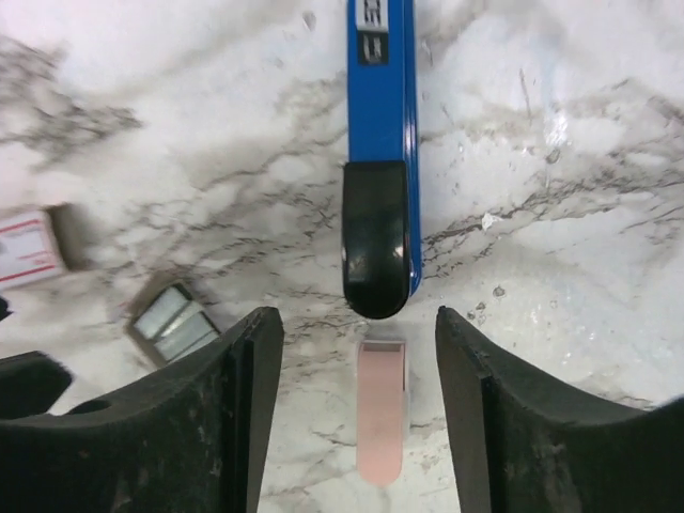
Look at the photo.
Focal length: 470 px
### What's the distance from the claw tips to the red-and-white box near 3,255? Report lengths in metres. No need to be exact.
0.22

